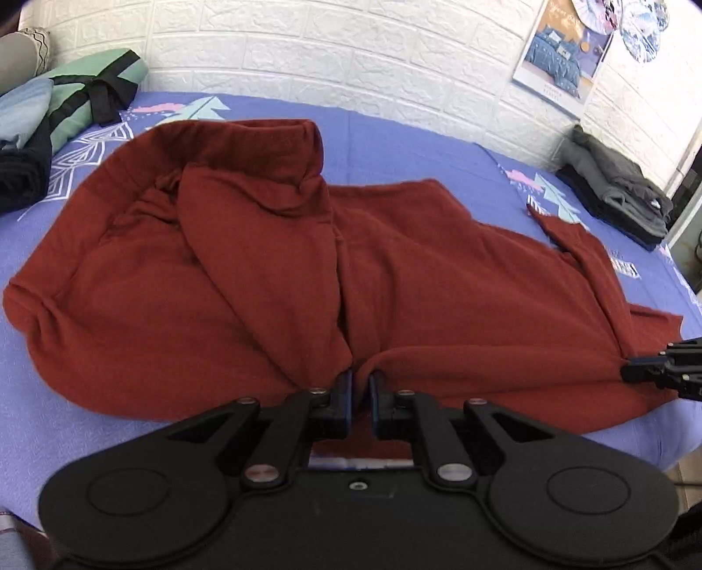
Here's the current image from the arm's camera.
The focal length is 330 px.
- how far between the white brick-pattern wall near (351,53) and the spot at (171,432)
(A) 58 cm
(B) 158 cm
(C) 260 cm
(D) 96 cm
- A
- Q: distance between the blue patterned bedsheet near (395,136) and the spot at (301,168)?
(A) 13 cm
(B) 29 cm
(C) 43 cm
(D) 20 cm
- B
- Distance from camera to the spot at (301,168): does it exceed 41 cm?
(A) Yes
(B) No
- B
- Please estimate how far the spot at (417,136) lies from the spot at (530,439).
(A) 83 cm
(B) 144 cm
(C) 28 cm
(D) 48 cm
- D
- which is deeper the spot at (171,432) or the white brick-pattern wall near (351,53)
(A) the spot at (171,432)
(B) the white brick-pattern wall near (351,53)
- B
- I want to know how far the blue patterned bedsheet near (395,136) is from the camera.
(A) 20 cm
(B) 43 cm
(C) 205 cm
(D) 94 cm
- B
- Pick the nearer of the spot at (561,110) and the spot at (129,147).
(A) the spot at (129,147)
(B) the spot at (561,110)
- A
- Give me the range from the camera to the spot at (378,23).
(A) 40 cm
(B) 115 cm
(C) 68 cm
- A
